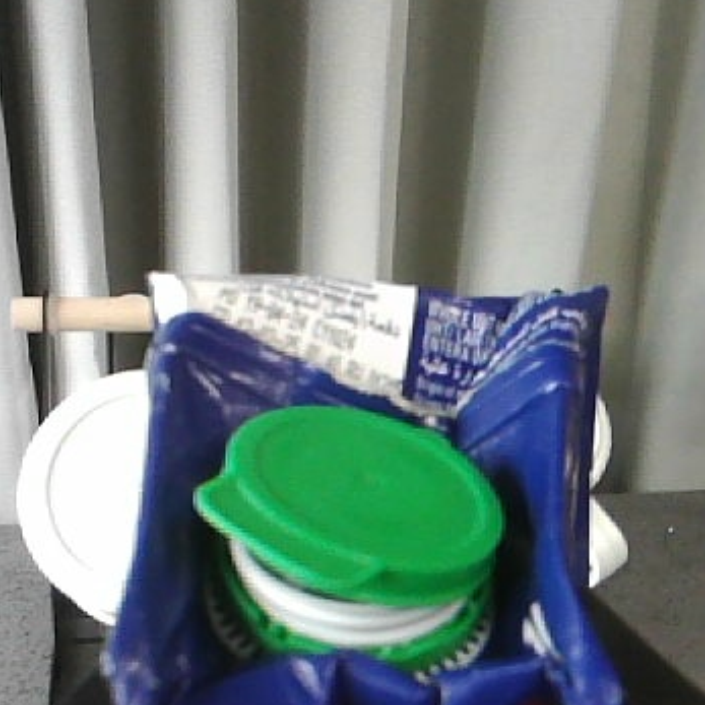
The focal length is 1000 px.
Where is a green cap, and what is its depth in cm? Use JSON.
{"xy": [356, 500], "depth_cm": 10.1}
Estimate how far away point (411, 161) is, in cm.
57.4
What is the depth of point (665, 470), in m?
0.68
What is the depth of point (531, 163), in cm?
55.3
